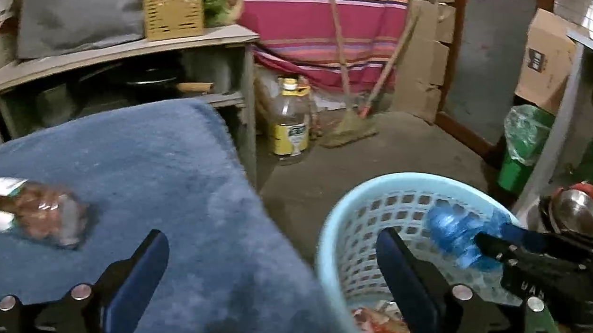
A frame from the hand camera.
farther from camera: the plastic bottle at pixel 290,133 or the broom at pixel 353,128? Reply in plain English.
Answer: Of the plastic bottle at pixel 290,133 and the broom at pixel 353,128, the one farther from the camera is the broom.
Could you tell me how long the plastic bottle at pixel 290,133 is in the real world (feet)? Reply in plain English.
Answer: The maximum extent of the plastic bottle at pixel 290,133 is roughly 1.1 feet.
